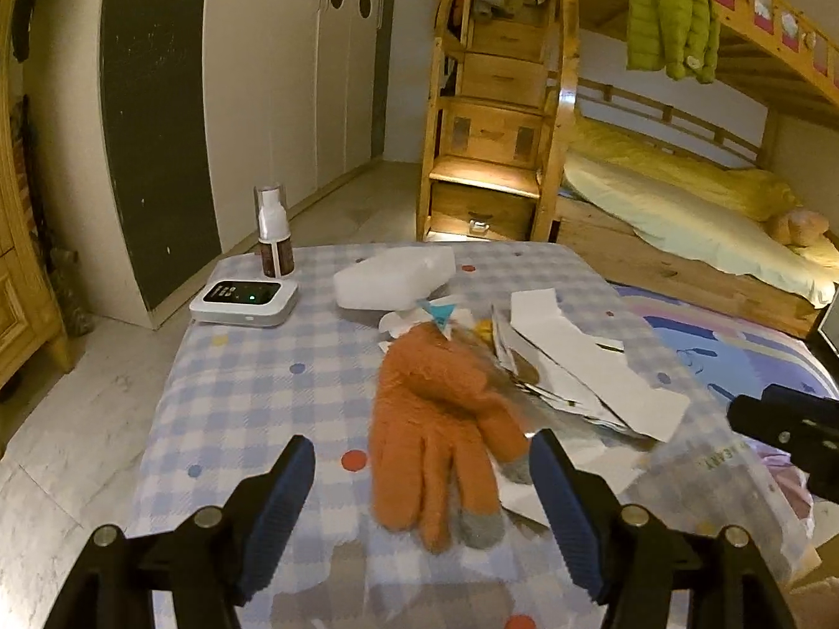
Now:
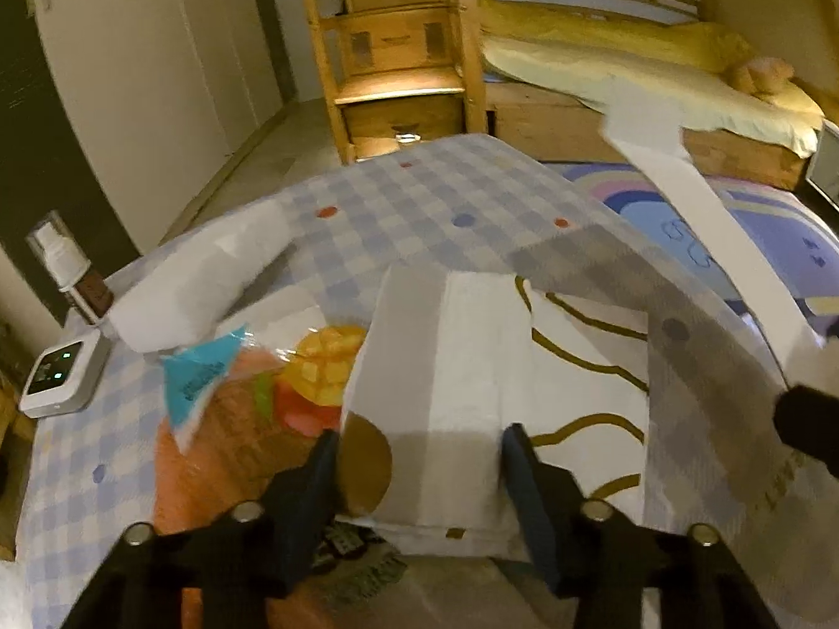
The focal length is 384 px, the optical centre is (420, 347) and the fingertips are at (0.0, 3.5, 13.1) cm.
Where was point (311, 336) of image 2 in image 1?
[482, 323]
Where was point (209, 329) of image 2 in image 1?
[416, 306]
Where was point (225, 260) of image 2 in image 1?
[427, 271]
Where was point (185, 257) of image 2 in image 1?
[402, 262]
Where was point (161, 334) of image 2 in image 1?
[377, 299]
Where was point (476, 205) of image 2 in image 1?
[560, 291]
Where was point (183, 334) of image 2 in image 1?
[397, 304]
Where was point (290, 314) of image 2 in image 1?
[463, 313]
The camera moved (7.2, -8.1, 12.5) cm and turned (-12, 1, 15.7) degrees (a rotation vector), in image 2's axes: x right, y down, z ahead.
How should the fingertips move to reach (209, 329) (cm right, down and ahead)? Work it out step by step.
In image 1: (416, 306)
Lens distortion: too large to triangulate
Estimated depth ≈ 15.6 cm
Right of the camera ≈ -9.7 cm
Down from the camera ≈ -0.8 cm
Offset = (right, down, depth) - fingertips = (-9.7, -0.8, 15.6) - (0.0, 3.5, 13.1) = (-9.7, -4.3, 2.5) cm
If I closed now, would that point be between the fingertips? no
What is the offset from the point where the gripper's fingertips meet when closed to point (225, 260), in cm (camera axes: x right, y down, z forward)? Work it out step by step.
In image 1: (427, 271)
Lens distortion: too large to triangulate
Estimated depth ≈ 16.3 cm
Right of the camera ≈ -9.3 cm
Down from the camera ≈ -4.2 cm
Offset = (right, down, depth) - fingertips = (-9.3, -4.2, 16.3) - (0.0, 3.5, 13.1) = (-9.3, -7.7, 3.2) cm
If I closed now, would that point be between the fingertips? no
